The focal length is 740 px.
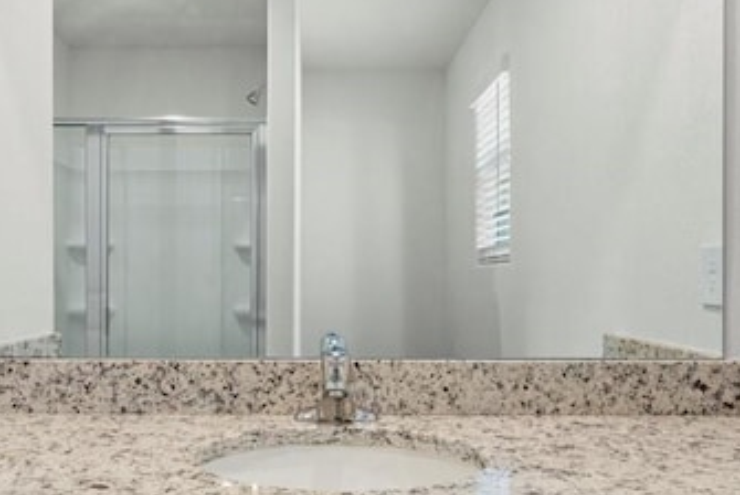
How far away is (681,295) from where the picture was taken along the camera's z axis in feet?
4.61

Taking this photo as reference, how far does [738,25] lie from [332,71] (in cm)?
73

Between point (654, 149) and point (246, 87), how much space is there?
77cm

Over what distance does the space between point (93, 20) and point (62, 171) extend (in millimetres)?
291

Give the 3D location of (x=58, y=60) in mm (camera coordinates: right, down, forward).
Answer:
(-601, -359, 1386)

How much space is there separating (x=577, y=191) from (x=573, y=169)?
43 mm

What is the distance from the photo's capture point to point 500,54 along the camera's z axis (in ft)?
4.72

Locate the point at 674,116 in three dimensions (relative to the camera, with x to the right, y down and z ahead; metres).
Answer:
(0.55, -0.24, 1.41)

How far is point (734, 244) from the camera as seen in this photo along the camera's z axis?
138 cm

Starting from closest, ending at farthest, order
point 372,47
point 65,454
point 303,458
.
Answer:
point 65,454
point 303,458
point 372,47

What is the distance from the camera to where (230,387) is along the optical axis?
52.5 inches

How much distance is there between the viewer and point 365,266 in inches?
55.3

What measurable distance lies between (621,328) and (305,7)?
2.77 ft

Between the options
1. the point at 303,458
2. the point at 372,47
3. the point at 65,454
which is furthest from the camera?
the point at 372,47

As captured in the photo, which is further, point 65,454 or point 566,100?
point 566,100

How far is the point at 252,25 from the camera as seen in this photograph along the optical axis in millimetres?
1411

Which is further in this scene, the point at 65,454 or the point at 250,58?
the point at 250,58

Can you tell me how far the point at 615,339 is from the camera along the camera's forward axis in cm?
140

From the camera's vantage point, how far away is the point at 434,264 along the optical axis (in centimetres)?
140

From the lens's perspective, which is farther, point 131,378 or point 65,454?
point 131,378

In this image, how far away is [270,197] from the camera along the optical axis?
1417 millimetres

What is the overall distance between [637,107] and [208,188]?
32.2 inches

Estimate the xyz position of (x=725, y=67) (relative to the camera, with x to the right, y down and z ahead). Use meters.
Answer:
(0.63, -0.32, 1.39)
